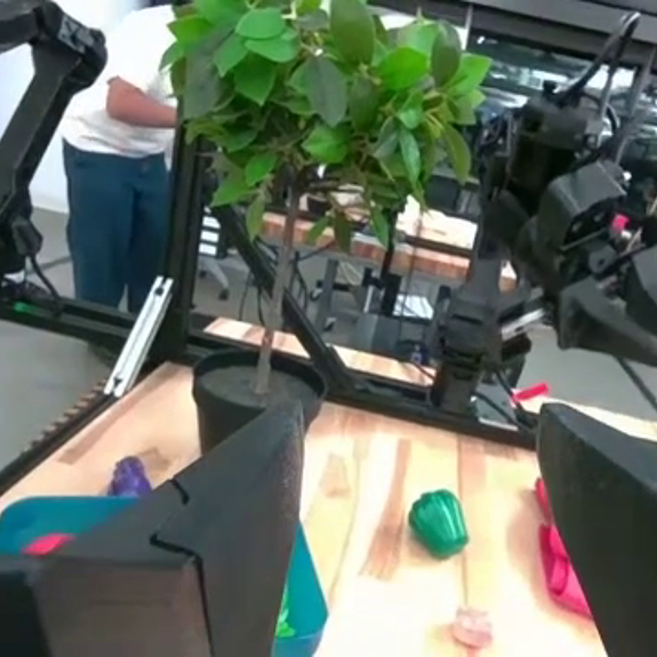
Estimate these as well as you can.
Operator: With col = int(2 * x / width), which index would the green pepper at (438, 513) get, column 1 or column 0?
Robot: column 1
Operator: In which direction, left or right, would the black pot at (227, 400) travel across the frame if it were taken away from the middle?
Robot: left
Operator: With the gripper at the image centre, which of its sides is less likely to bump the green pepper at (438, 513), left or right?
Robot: left
